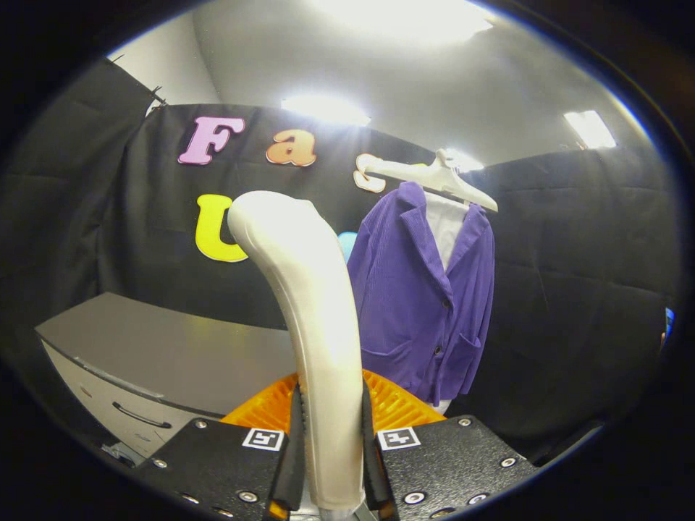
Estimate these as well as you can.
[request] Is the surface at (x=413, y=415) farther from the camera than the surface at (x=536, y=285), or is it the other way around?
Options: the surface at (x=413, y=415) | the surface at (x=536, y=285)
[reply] the surface at (x=536, y=285)
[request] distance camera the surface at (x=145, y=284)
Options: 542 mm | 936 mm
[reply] 542 mm
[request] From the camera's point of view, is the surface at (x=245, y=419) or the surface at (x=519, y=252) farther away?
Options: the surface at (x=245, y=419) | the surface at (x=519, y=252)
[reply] the surface at (x=519, y=252)
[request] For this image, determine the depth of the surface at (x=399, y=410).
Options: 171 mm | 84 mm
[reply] 84 mm
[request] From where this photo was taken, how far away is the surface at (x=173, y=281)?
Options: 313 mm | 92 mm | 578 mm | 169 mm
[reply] 578 mm
